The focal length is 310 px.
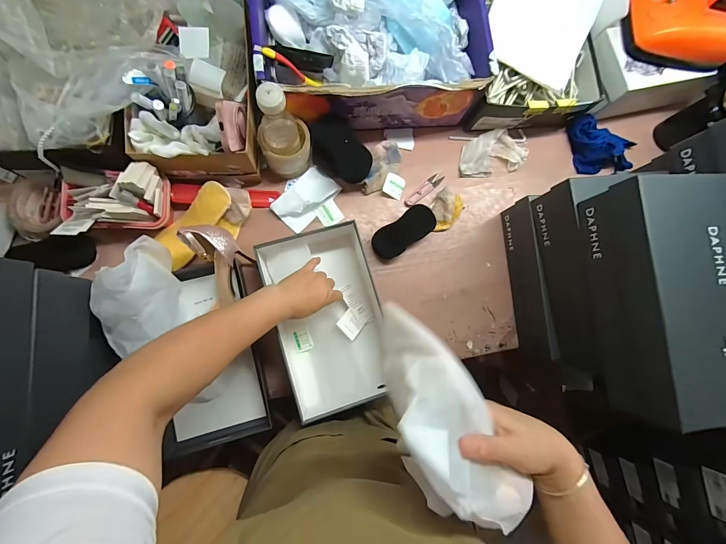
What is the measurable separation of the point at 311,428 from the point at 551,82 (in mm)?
770

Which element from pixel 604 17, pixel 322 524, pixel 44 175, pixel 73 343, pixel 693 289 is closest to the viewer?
pixel 322 524

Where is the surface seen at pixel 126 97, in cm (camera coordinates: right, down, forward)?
(-35.7, -26.3, 47.3)

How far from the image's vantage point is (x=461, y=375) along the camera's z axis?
1.041ft

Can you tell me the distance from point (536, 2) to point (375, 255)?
594 mm

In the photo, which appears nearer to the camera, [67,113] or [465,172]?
[67,113]

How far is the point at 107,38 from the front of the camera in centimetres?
46.3

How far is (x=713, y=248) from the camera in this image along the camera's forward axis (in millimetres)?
379

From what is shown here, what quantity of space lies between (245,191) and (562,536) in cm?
63.8

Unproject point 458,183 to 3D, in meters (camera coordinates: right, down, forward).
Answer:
(0.204, -0.189, 0.668)

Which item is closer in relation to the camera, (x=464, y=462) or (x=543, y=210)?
(x=464, y=462)

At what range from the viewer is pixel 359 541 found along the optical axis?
0.24 m

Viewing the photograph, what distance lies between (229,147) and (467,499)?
1.725 feet

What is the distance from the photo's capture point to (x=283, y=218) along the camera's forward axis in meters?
0.61

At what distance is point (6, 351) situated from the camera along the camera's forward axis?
1.115 feet

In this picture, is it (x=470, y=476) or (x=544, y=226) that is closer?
(x=470, y=476)

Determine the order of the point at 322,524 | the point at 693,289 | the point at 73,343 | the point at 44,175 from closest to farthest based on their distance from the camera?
the point at 322,524
the point at 693,289
the point at 73,343
the point at 44,175

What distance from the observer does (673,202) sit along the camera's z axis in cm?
36.9

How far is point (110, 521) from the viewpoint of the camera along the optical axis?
7.36 inches

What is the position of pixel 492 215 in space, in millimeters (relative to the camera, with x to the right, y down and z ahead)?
(278, -120, 671)

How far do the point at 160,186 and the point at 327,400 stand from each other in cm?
46.9

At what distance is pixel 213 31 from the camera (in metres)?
0.55

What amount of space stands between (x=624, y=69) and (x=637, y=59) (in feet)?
0.09
